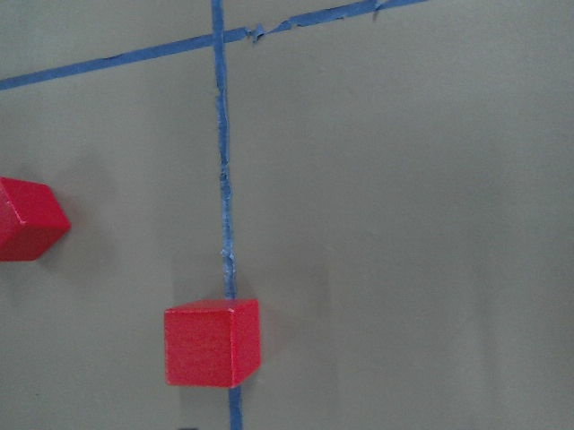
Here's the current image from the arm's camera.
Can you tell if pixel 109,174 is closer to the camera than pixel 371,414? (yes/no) no
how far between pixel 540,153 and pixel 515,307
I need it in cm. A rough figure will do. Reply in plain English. The direct distance between pixel 540,153 and pixel 515,307 works out to 10 cm.
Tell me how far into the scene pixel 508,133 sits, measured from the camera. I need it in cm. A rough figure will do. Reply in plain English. Relative to the camera, pixel 508,133 sits at a depth of 28 cm.
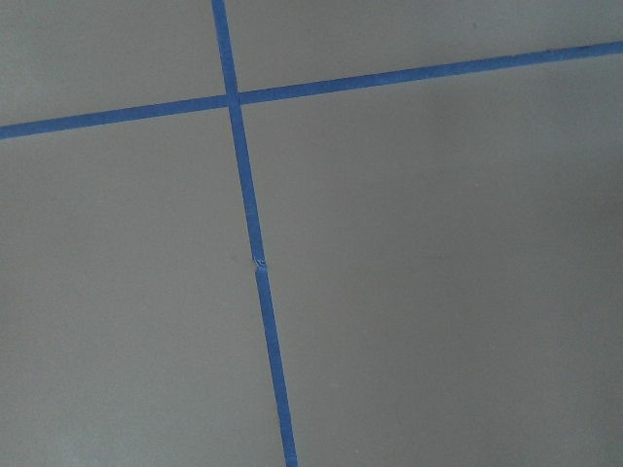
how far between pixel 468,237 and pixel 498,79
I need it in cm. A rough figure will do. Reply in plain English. The direct distance between pixel 468,237 and pixel 498,79 works out to 13 cm.
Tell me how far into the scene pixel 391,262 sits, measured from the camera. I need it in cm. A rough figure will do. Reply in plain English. Relative to the camera, pixel 391,262 sits at a depth of 38 cm.
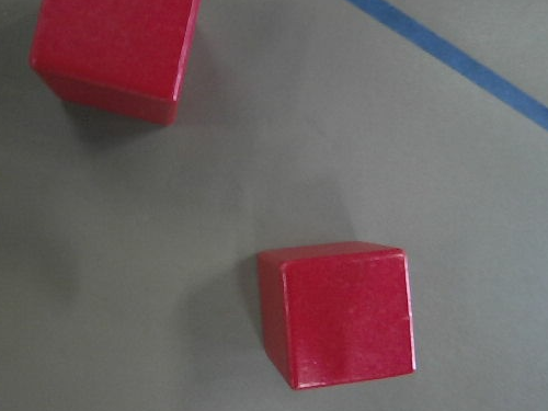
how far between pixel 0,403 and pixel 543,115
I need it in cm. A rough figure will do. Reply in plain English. The direct distance between pixel 0,403 and pixel 543,115 works out to 29 cm.
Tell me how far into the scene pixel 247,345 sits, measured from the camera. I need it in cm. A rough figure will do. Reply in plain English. Relative to the camera, pixel 247,345 sits at a depth of 23 cm.
